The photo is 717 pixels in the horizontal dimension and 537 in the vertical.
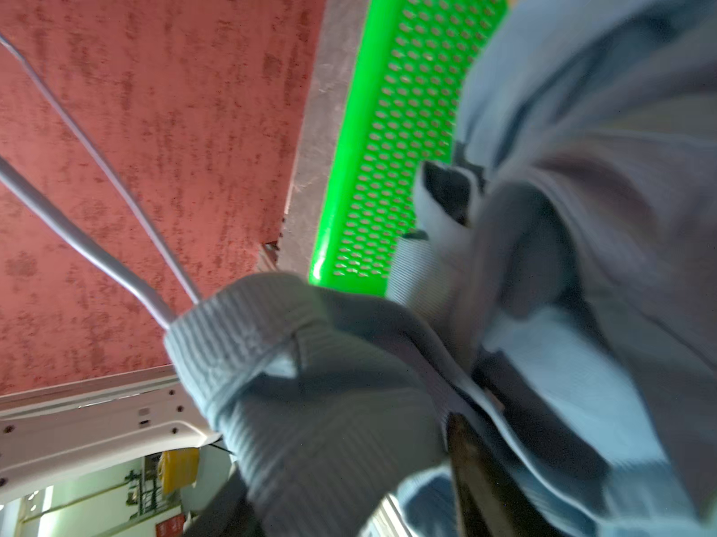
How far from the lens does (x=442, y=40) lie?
204mm

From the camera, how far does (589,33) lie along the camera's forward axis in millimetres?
122

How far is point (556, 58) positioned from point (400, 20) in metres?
0.105

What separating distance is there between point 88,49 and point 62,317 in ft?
1.305

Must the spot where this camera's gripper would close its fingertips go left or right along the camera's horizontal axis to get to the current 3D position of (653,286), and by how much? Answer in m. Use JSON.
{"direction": "right", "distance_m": 0.064}

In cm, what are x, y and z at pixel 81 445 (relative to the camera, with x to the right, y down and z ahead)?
(-23.4, 14.0, 26.1)

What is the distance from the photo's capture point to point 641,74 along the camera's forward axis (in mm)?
100

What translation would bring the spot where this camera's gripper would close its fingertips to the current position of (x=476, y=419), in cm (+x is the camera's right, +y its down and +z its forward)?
(4.4, 0.7, 2.3)

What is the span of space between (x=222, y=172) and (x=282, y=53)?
0.212 meters

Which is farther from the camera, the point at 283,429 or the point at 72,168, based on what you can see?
the point at 72,168

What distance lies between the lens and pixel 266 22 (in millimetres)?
464

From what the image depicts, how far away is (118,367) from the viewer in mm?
619

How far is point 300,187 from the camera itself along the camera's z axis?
493mm

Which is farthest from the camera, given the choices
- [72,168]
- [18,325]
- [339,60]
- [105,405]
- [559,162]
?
[18,325]

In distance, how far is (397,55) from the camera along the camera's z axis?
7.87 inches

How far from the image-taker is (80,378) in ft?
1.937

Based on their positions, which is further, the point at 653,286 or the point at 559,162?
the point at 559,162

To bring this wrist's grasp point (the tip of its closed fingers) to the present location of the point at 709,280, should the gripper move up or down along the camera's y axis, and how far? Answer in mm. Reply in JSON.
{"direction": "up", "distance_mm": 46}

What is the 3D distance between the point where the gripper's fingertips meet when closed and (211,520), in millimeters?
48

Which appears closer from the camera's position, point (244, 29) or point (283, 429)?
point (283, 429)

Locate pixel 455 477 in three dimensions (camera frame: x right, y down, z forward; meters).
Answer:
(0.027, 0.055, 0.085)

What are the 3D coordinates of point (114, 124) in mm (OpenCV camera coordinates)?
(-345, -190, 429)

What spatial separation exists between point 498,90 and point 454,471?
174 mm

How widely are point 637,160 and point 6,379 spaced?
829mm

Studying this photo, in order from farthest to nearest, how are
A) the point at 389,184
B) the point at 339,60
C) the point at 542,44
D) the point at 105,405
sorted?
the point at 339,60 → the point at 105,405 → the point at 389,184 → the point at 542,44

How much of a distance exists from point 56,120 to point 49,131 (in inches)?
0.67

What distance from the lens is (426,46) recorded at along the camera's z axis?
0.202 metres
